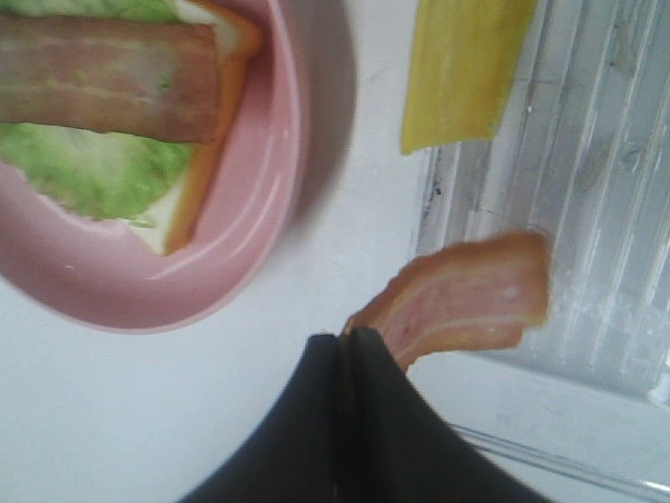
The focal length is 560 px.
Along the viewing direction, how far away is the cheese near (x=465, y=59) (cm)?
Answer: ~15.5 cm
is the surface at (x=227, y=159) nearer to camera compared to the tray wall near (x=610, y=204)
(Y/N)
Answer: N
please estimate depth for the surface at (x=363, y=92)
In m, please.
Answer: ~0.220 m
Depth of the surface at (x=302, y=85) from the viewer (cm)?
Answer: ~20.0 cm
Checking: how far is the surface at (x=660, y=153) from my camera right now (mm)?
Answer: ~195 mm
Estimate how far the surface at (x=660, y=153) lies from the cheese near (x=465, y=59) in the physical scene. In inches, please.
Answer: ~3.5 in
